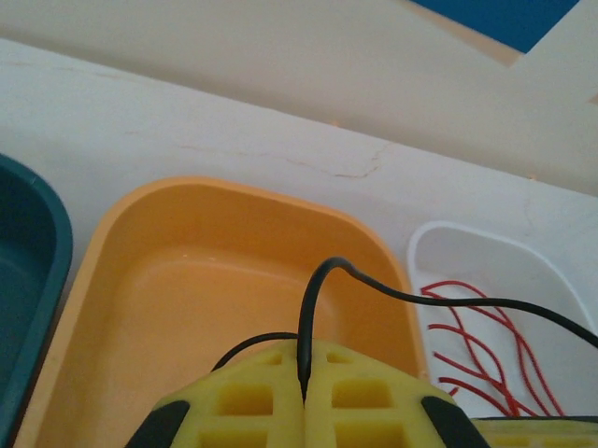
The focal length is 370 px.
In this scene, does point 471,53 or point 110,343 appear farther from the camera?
point 471,53

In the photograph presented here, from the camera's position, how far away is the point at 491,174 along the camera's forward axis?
458 millimetres

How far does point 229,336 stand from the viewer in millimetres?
214

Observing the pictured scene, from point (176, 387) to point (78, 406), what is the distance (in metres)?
0.046

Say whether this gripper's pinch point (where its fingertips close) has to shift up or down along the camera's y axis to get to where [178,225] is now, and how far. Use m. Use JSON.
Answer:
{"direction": "up", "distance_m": 0.034}

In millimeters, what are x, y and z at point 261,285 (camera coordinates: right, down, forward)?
(-25, 40, 239)

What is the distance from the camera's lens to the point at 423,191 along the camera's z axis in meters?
0.377

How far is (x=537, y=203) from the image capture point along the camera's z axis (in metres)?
0.466

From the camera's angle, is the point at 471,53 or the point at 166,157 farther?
the point at 471,53

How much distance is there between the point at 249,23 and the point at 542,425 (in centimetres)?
30.1

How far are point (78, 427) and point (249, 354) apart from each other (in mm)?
88

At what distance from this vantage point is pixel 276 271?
9.66 inches

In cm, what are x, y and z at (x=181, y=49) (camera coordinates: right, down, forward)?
(-9.6, -14.2, 29.6)

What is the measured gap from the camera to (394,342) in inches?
7.97

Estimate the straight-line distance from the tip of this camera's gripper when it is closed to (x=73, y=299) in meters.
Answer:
0.097

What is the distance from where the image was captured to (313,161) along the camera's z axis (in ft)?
1.086

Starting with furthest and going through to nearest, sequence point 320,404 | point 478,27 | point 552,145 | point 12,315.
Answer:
point 552,145, point 478,27, point 12,315, point 320,404

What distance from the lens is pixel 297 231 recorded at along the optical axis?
0.222 m

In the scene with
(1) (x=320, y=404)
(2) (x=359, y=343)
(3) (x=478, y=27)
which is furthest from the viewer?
(3) (x=478, y=27)

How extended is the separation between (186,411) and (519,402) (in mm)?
295

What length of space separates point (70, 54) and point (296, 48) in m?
0.180

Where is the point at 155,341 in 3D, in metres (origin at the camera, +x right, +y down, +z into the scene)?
(-0.077, 0.063, 0.196)

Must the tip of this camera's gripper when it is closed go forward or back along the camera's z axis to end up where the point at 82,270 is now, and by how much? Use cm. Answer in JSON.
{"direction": "forward", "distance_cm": 5.0}

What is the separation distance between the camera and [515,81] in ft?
1.214

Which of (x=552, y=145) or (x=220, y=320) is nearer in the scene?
(x=220, y=320)

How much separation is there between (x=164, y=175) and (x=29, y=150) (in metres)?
0.081

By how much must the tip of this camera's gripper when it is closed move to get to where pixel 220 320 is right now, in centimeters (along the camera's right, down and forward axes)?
(-4.8, 2.3, 12.4)
